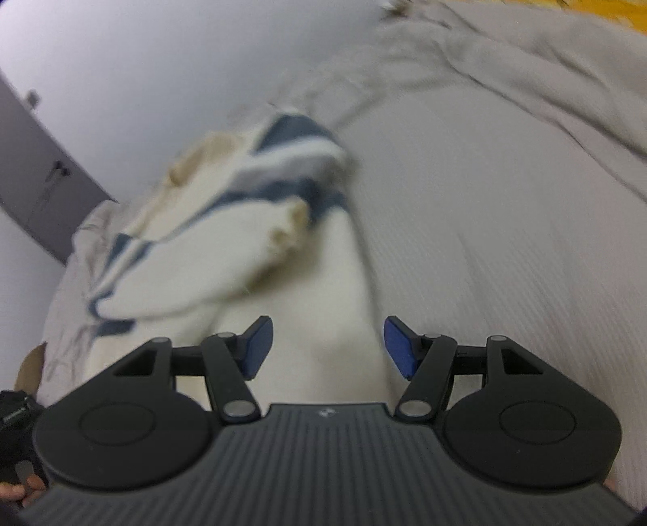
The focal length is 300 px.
Prompt: How far is point [280, 359] from me, looking through this camera, in inches? Format: JSON
Response: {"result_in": 8.9}

Prompt: How far is point [259, 189] from me, looking through this camera, in inches? Format: JSON
Response: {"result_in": 13.5}

Prompt: How far is point [121, 201] from me, looking through this camera, in inches? Format: JSON
Response: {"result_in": 54.1}

Prompt: How far is point [476, 356] from me, looking through this camera, in inches? Format: JSON
Response: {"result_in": 3.3}

Prompt: How far is point [493, 229] from me, looking through this camera, in inches? Format: JSON
Response: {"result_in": 8.0}

Prompt: How far is point [294, 343] from me, looking through this camera, in inches? Format: JSON
Response: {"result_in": 9.1}

Prompt: What depth would a depth sensor at the camera report for point [483, 105], in inches? Format: JSON
Response: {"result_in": 11.6}

Prompt: What's the as-the-crow-flies distance from point [121, 201] to point [259, 189], in inches? Format: JSON
Response: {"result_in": 59.2}

